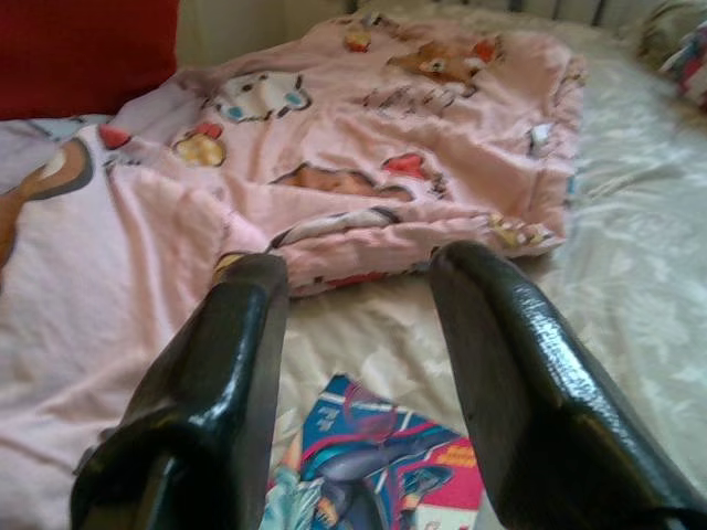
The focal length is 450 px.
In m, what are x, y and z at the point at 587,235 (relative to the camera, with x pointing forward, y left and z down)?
(0.559, -0.301, -0.032)

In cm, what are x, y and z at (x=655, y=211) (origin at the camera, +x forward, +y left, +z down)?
(60.5, -42.1, -6.8)

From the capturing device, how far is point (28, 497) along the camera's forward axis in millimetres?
278

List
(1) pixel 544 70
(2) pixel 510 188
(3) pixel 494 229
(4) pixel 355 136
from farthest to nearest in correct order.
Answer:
(1) pixel 544 70, (4) pixel 355 136, (2) pixel 510 188, (3) pixel 494 229

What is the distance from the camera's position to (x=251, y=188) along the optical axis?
1.700 ft

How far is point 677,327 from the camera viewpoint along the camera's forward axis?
0.461 meters

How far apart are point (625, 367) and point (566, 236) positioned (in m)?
0.161

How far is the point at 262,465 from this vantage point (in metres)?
0.070

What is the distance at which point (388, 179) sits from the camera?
0.587m

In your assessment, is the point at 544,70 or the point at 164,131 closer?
the point at 164,131

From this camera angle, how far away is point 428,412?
1.244 ft

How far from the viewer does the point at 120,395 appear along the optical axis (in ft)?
1.092

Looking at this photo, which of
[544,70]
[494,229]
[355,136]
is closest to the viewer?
[494,229]

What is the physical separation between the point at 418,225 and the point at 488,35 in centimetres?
68.3

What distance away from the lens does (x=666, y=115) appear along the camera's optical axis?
81.5 cm

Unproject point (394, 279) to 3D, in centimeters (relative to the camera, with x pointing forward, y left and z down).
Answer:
(48.4, -4.8, 2.1)

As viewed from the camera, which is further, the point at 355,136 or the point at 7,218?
the point at 355,136

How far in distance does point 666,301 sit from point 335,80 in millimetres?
622

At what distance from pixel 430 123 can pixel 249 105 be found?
11.56 inches

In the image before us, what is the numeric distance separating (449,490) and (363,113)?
570 millimetres

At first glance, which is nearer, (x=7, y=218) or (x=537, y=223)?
(x=7, y=218)

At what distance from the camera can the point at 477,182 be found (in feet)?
1.933

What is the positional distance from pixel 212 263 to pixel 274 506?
20.6cm
